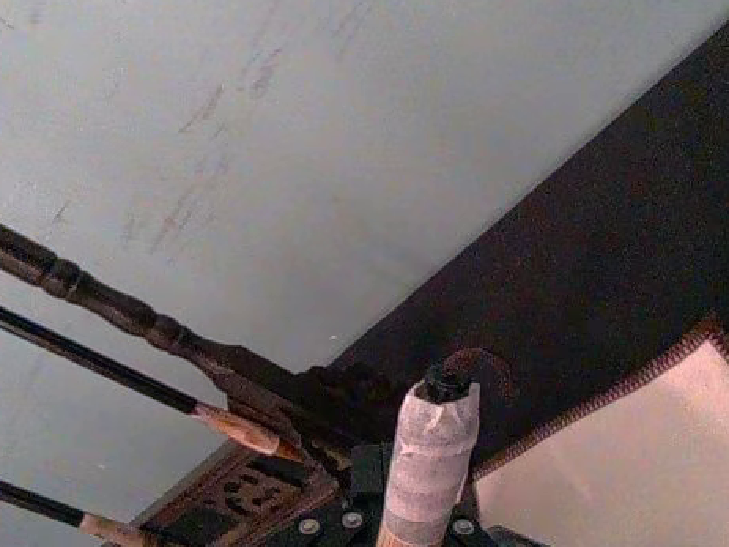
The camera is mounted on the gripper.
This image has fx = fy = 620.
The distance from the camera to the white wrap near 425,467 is 109 mm.
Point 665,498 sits 217 mm from the camera.
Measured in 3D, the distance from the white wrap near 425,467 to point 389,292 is 330 mm.
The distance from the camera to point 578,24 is 315 mm.
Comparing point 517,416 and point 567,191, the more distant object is point 567,191.
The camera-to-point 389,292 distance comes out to 438 mm.
